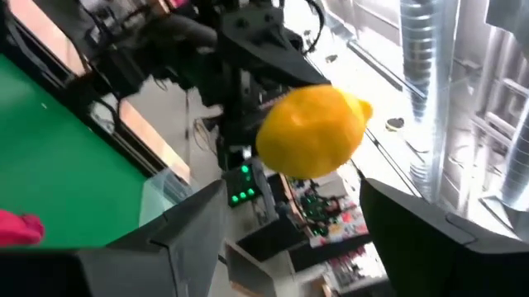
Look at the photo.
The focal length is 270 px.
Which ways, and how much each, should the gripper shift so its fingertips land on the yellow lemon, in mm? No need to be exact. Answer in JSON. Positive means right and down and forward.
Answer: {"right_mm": 15, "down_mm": -17, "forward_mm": 38}
